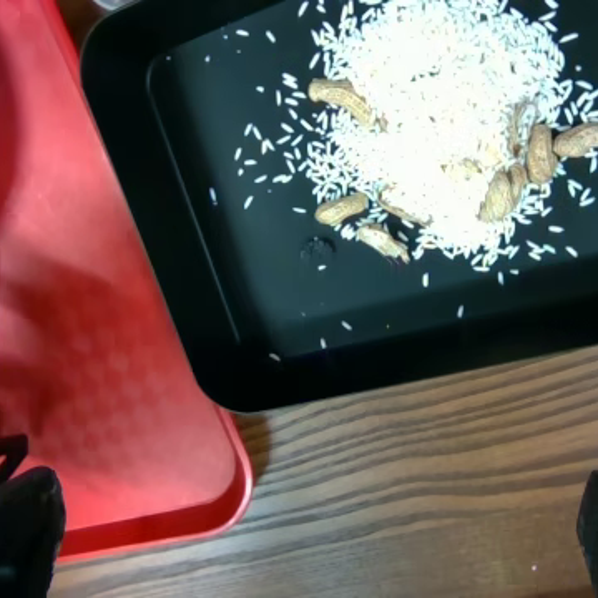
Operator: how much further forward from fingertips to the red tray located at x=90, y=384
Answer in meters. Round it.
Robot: The red tray located at x=90, y=384 is 0.20 m ahead.
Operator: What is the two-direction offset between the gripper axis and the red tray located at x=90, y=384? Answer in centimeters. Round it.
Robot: Move 14 cm to the left and 11 cm down.
